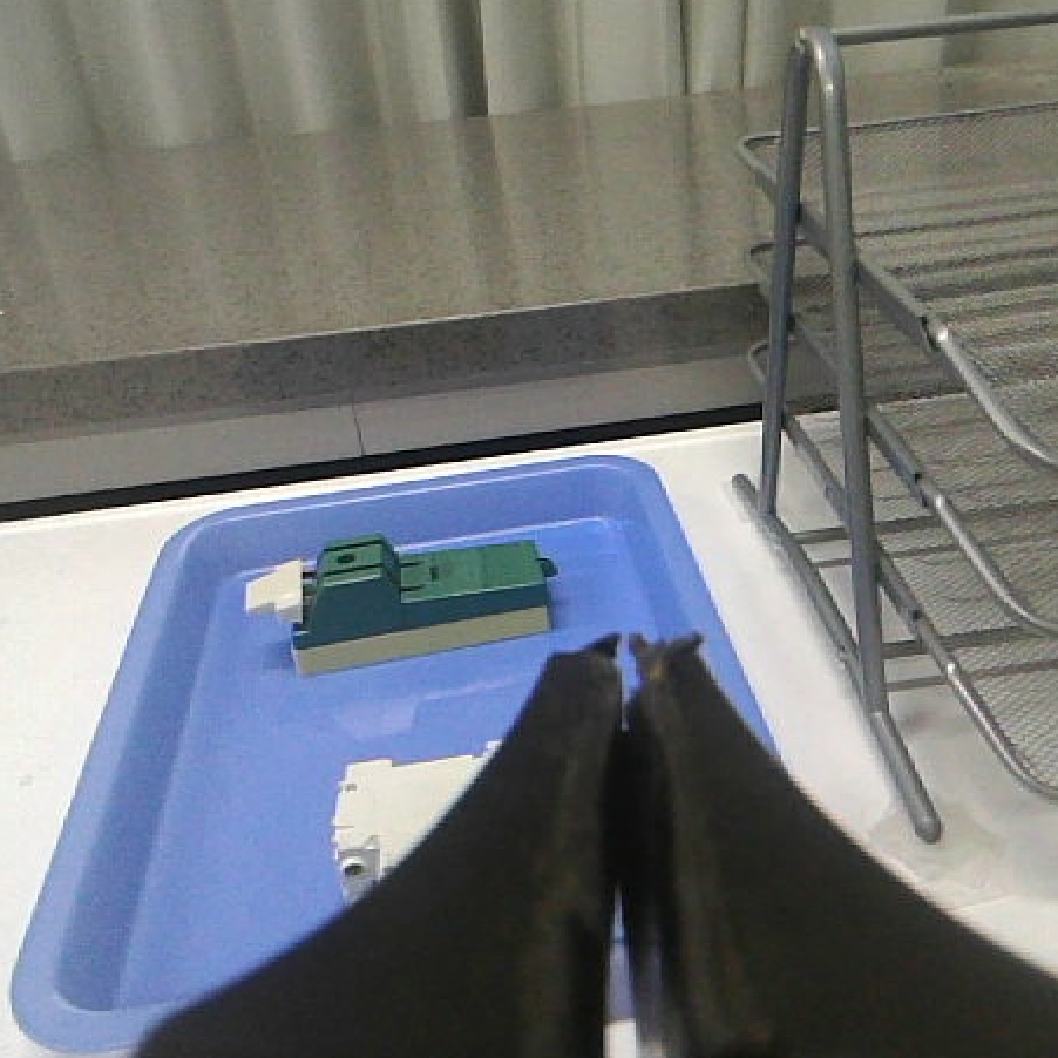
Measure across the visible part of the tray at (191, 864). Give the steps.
Physical size: about 29.8 cm
Edge pixels: (64, 831), (684, 534)
Apparent size = sqrt((684 - 64)^2 + (831 - 534)^2) = 687 px
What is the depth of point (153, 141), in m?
1.165
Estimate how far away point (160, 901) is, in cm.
42.5
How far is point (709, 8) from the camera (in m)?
1.147
